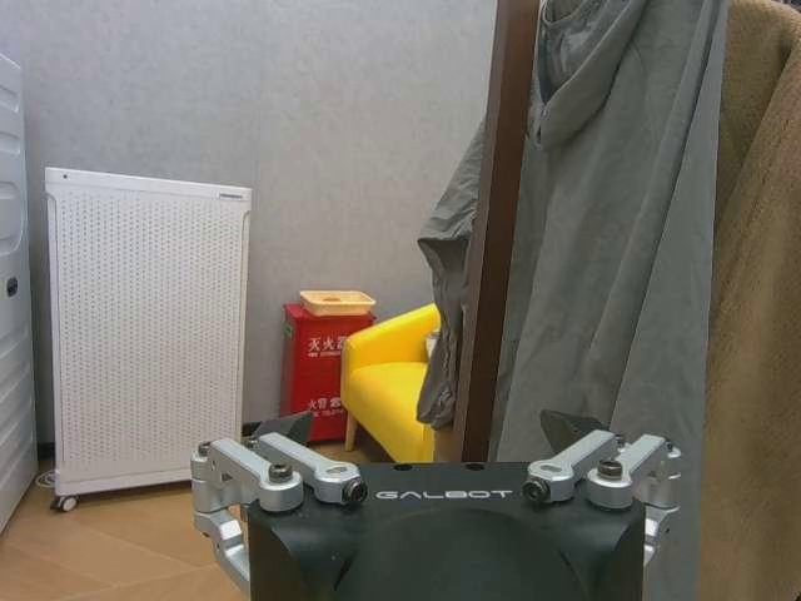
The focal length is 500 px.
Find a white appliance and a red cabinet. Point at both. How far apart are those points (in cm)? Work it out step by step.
White appliance: pixel (144, 326), depth ≈ 157.8 cm
Red cabinet: pixel (319, 368), depth ≈ 208.0 cm
Gap across the image ≈ 51.8 cm
Depth gap = 208.0 − 157.8 = 50.2 cm
Distance = √(gap across the image² + depth gap²) = √(51.8² + 50.2²) = 72.1 cm
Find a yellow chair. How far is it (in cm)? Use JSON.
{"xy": [389, 395], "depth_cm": 177.4}
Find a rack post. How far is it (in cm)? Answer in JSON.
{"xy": [494, 226], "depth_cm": 70.9}
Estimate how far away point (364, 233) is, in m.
2.24
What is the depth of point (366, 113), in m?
2.12
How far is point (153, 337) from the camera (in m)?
1.60
